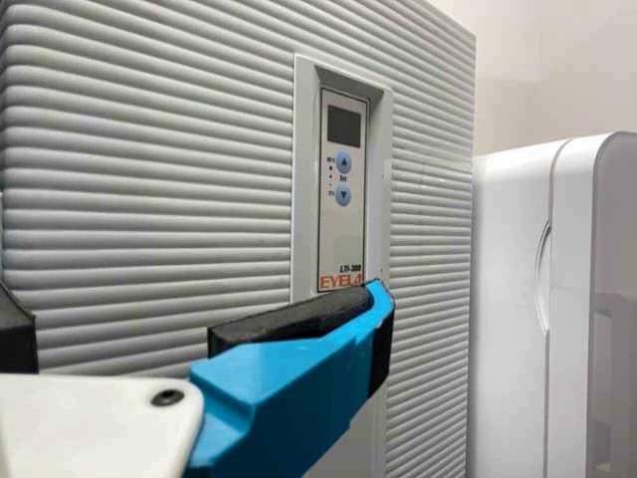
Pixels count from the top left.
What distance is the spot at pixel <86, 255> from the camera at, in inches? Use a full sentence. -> In camera coordinates, the spot at pixel <86, 255> has a depth of 5.3 inches.
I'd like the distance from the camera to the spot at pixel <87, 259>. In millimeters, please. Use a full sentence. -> From the lens, the spot at pixel <87, 259> is about 136 millimeters away.
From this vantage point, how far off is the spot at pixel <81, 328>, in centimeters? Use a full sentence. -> The camera sees the spot at pixel <81, 328> at a depth of 13.6 centimeters.
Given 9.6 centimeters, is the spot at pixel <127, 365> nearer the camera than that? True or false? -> False.
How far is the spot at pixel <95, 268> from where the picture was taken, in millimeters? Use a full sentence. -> The camera is separated from the spot at pixel <95, 268> by 137 millimeters.
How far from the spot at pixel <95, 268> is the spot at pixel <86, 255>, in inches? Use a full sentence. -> The estimated distance from the spot at pixel <95, 268> to the spot at pixel <86, 255> is 0.2 inches.
